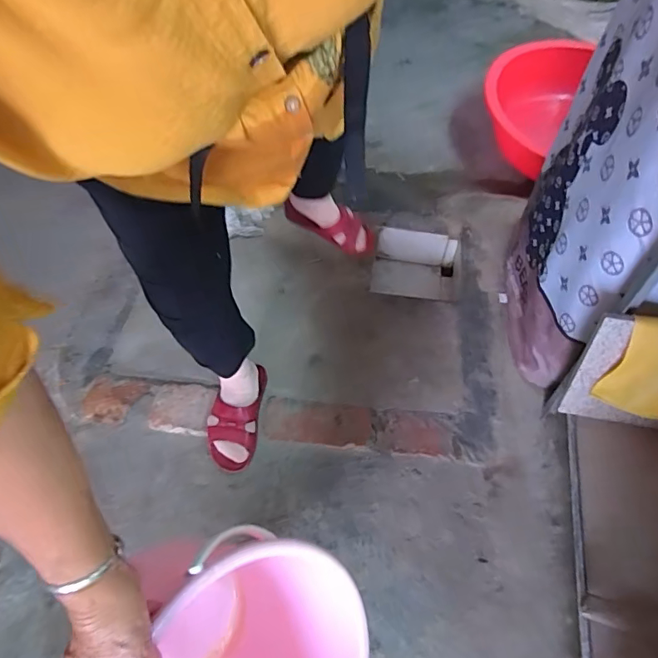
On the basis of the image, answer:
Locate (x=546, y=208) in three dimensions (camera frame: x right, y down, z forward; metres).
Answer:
(0.490, -0.268, 1.058)

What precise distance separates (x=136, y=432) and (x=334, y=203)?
704 mm

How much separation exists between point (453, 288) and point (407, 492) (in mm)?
804

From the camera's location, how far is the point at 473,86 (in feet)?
6.391

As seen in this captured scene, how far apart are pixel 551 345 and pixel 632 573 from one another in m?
0.458

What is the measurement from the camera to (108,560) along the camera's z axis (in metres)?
0.413

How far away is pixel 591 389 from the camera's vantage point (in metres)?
0.841

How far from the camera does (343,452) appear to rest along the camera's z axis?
1047 mm

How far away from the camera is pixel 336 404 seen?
1114 mm

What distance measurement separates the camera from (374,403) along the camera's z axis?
1.114 metres

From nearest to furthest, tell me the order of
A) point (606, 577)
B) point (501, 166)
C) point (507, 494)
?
1. point (606, 577)
2. point (507, 494)
3. point (501, 166)

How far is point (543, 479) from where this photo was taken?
3.215ft

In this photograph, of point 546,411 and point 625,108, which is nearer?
point 625,108

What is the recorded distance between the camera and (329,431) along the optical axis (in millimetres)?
1079

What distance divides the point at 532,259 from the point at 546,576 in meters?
0.684

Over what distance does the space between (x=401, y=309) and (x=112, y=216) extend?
32.23 inches

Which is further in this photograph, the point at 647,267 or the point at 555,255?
the point at 555,255

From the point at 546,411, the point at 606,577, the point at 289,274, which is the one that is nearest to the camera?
the point at 606,577

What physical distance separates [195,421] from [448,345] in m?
0.629

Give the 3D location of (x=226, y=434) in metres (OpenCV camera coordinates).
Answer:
(-0.213, 0.227, 1.043)

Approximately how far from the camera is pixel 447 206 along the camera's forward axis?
1.574 meters

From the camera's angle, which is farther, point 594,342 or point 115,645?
point 594,342

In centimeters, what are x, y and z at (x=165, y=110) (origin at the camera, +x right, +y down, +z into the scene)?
(-8.4, -11.4, 26.9)
